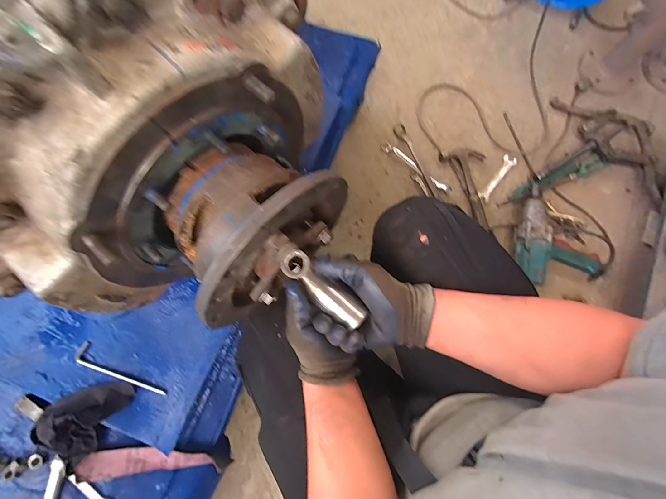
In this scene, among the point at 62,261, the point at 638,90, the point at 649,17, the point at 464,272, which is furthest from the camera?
the point at 638,90

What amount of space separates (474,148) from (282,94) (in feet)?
2.45

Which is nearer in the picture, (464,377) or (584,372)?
(584,372)

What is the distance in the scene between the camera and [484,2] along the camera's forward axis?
1.05 metres

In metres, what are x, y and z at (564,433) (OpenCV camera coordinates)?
(0.192, 0.153, 0.262)

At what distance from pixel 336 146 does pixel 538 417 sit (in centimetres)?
63.1

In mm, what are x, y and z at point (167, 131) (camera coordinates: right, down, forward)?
(-158, -113, 302)

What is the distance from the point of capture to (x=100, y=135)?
10.38 inches

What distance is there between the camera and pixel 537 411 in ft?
1.07

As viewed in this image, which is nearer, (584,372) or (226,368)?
(584,372)

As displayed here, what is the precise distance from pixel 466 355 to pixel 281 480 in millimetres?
301

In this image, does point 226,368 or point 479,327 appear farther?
point 226,368

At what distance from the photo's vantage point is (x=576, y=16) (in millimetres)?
1000

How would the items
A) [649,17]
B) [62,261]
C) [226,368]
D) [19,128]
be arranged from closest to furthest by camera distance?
[19,128] < [62,261] < [226,368] < [649,17]

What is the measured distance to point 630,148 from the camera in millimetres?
902

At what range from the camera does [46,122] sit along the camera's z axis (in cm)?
27.2

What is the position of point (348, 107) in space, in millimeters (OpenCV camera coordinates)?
(35, -330, 735)

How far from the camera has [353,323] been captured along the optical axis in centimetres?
38.2

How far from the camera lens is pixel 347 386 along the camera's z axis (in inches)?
15.94

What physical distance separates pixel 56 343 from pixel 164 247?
407mm

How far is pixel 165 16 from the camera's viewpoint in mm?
307

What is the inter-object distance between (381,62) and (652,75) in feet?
2.76

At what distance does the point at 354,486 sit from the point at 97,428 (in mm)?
499
